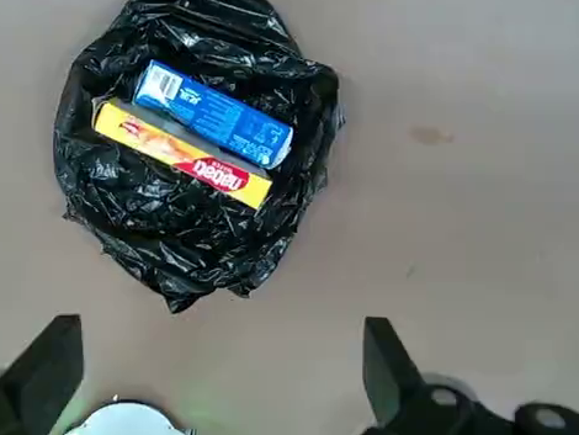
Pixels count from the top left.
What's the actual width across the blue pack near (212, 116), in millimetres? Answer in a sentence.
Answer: The blue pack near (212, 116) measures 51 millimetres across.
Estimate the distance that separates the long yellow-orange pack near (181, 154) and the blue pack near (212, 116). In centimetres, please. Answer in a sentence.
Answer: distance from the long yellow-orange pack near (181, 154) to the blue pack near (212, 116) is roughly 5.8 centimetres
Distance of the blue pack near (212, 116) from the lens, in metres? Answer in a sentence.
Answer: The camera sees the blue pack near (212, 116) at a depth of 0.533 metres.
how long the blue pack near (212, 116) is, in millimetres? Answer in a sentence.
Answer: Tip to tip, the blue pack near (212, 116) measures about 185 millimetres.
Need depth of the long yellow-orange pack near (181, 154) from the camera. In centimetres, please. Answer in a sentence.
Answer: The distance from the camera to the long yellow-orange pack near (181, 154) is 50.8 centimetres.
